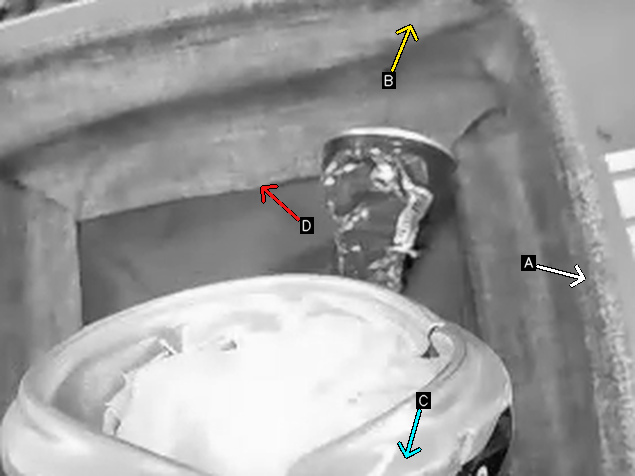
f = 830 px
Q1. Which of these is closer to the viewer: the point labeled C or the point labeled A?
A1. point labeled C

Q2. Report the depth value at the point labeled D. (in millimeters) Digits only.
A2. 348

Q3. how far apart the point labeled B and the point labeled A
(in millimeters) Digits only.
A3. 115

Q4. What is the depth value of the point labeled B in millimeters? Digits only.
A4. 304

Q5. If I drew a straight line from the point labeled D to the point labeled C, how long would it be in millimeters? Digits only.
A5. 271

